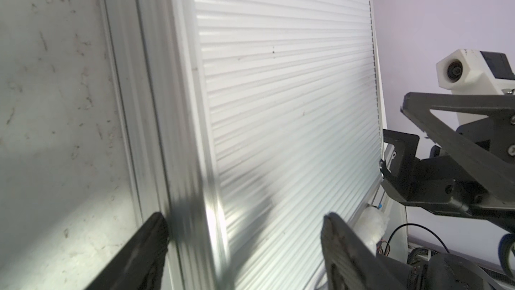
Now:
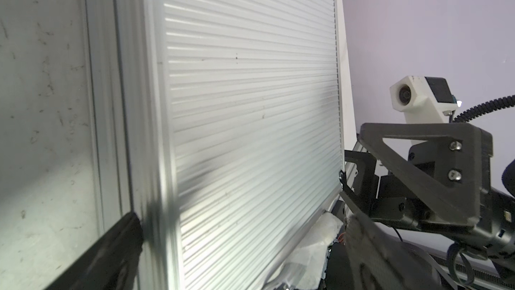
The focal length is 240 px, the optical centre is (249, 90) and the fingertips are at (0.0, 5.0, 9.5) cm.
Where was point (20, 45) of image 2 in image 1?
[59, 57]
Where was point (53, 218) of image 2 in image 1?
[95, 236]
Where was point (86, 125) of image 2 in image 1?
[121, 138]
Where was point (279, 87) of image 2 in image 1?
[317, 79]
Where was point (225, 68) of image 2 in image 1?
[261, 66]
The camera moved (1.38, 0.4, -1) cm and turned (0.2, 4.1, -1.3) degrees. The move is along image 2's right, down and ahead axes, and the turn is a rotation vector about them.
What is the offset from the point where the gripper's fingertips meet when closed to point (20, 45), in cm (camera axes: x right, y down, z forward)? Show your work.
In image 1: (59, 57)
Lens distortion: small
With the camera's turn undone = (59, 57) rotated by (-0.2, -4.1, 1.3) degrees = (30, 51)
Disparity in x = 30 - 20 = 10 px
Pixels from centre = 30 - 249 = -219 px
Depth = (focal length * move right - pixels from centre * move ahead) / disparity = (240 * 1.38 - (-219) * (-1)) / 10 = (331.2 - 219) / 10 = 112.2 / 10 = 11.2 cm
Right of the camera ≈ -10.7 cm
Down from the camera ≈ -1.9 cm
Offset = (right, down, depth) - fingertips = (-10.7, -1.9, 11.2) - (0.0, 5.0, 9.5) = (-10.7, -6.9, 1.7) cm
Between the fingers? no
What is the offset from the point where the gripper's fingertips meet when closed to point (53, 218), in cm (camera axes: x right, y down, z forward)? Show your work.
In image 1: (95, 236)
Lens distortion: small
With the camera's turn undone = (95, 236) rotated by (-0.2, -4.1, 1.3) degrees = (66, 241)
Disparity in y = 241 - 218 = 23 px
Pixels from centre = 241 - 90 = 151 px
Depth = (focal length * move down - pixels from centre * move ahead) / disparity = (240 * 0.4 - 151 * (-1)) / 23 = (96 - (-151)) / 23 = 247 / 23 = 10.7 cm
Right of the camera ≈ -8.8 cm
Down from the camera ≈ 5.4 cm
Offset = (right, down, depth) - fingertips = (-8.8, 5.4, 10.7) - (0.0, 5.0, 9.5) = (-8.8, 0.4, 1.2) cm
Between the fingers? no
